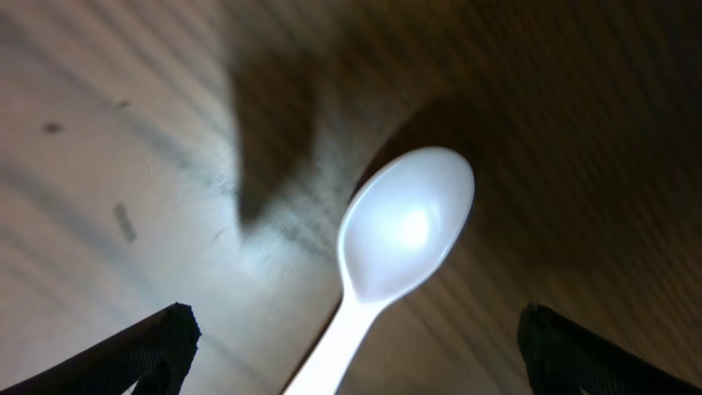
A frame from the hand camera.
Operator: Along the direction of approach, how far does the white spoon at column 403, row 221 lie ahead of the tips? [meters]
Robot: approximately 0.020 m
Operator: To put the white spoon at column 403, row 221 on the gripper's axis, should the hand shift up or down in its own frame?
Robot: up
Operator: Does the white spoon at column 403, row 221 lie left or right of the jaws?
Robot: right
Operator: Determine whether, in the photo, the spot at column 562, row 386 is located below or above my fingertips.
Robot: below
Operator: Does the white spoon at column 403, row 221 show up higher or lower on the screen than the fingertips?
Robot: higher
